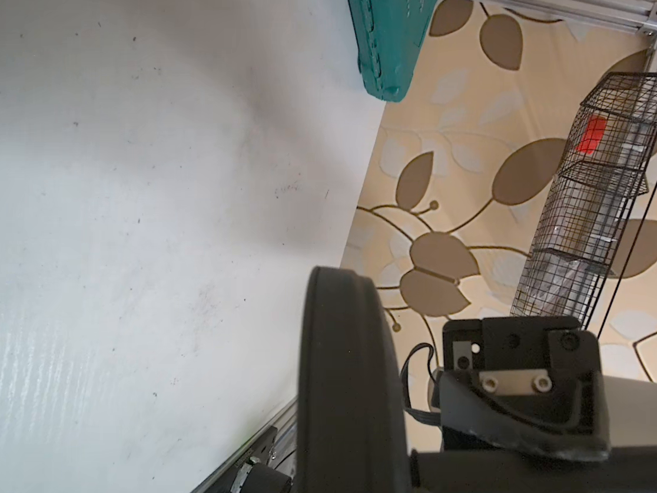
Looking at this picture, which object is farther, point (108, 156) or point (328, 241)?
point (328, 241)

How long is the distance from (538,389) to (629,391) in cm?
5.2

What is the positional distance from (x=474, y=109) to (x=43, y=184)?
0.70 meters

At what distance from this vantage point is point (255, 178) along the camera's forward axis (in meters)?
0.35

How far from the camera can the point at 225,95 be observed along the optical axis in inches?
11.06

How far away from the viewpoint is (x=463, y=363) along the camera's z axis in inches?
8.02

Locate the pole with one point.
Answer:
(654, 479)

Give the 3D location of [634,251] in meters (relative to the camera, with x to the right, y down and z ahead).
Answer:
(0.527, 0.009, 0.635)

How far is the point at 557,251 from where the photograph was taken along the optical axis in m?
0.55

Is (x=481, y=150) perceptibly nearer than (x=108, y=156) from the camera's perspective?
No

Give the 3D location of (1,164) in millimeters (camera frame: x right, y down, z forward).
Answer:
(-123, -28, 165)

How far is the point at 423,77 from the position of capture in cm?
75.2

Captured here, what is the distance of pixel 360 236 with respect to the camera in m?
0.78

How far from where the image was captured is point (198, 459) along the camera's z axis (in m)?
0.39

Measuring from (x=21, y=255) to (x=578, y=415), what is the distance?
0.789ft

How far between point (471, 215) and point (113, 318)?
0.63 metres

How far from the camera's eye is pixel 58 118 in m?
0.18

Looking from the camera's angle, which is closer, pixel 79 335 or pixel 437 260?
pixel 79 335
